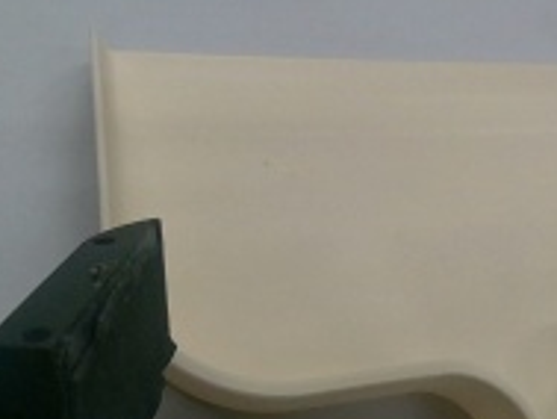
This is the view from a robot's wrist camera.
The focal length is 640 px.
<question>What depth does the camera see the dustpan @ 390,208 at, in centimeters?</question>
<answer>16.5cm, roughly.</answer>
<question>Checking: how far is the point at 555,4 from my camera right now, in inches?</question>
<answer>I'd estimate 9.3in.</answer>
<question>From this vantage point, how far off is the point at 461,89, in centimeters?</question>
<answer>About 19.7cm from the camera.</answer>
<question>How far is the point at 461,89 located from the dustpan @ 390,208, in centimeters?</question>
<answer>Close to 5.6cm.</answer>
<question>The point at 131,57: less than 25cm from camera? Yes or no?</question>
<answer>Yes.</answer>
